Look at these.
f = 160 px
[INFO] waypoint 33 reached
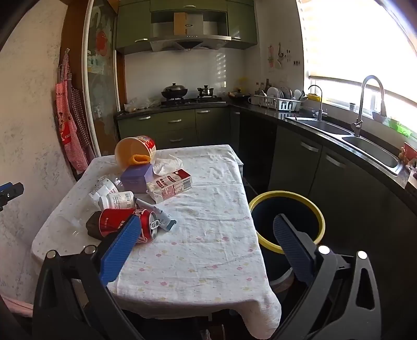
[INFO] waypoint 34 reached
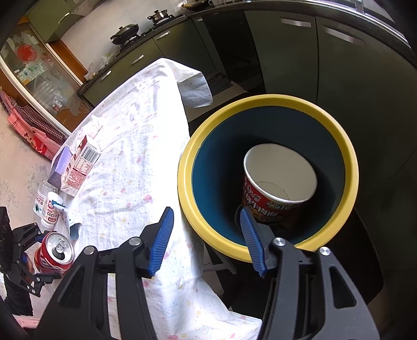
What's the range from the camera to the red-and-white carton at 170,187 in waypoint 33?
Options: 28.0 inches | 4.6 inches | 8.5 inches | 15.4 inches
15.4 inches
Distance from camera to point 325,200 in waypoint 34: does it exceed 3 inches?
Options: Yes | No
Yes
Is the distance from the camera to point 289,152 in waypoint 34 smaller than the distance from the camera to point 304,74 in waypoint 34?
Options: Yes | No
Yes
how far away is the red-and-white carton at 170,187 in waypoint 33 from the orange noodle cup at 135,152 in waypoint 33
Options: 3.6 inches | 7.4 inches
7.4 inches
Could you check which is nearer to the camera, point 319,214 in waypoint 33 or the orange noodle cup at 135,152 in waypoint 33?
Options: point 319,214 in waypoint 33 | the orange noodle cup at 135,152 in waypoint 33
point 319,214 in waypoint 33
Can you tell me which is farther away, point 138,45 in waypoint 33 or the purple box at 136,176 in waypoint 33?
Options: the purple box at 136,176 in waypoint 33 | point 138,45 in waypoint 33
point 138,45 in waypoint 33
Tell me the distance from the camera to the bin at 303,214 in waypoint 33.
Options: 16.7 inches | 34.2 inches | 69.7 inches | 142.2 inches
16.7 inches
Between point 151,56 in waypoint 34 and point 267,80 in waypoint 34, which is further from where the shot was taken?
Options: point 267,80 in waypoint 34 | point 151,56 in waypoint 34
point 151,56 in waypoint 34
